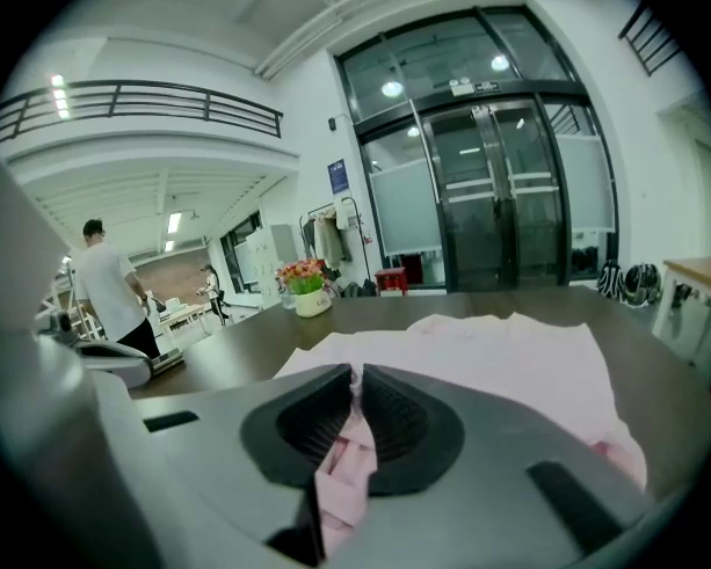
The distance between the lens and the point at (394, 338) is 33cm.
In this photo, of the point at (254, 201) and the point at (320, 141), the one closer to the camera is the point at (320, 141).
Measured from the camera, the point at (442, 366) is 24cm away.
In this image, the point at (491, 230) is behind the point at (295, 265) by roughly 123cm.
